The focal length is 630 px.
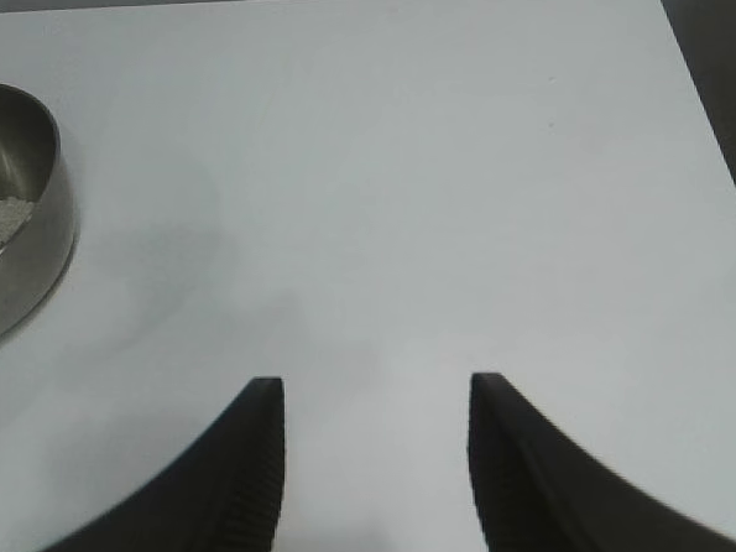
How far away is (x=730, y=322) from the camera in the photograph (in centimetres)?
34.3

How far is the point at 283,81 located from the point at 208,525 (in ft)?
1.462

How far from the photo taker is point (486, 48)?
489mm

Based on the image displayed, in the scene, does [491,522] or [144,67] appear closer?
[491,522]

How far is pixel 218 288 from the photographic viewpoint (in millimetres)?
371

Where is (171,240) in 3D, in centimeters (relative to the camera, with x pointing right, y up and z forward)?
(-12.2, 2.2, 39.3)

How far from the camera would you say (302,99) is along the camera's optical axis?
466 millimetres

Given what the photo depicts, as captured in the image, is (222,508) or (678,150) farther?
(678,150)

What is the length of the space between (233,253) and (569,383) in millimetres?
206

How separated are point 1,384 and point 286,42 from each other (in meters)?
0.323

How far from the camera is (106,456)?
1.044 ft

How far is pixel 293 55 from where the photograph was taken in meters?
0.497

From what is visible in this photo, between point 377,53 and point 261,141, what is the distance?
0.125 metres

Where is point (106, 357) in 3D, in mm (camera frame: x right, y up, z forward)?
(-143, -44, 349)

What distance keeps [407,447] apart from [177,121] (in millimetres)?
290

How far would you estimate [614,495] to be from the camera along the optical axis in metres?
0.078

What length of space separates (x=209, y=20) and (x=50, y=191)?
0.263 meters

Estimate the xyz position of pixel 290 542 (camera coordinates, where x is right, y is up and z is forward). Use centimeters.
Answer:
(-3.5, -11.9, 28.9)

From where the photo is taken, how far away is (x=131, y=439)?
0.322 meters

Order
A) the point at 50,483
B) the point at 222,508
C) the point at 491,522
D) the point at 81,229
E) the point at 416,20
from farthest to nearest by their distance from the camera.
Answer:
the point at 416,20
the point at 81,229
the point at 50,483
the point at 491,522
the point at 222,508

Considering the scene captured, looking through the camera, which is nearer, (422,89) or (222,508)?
(222,508)

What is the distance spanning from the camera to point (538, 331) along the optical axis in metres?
0.345

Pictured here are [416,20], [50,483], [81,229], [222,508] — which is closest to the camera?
[222,508]
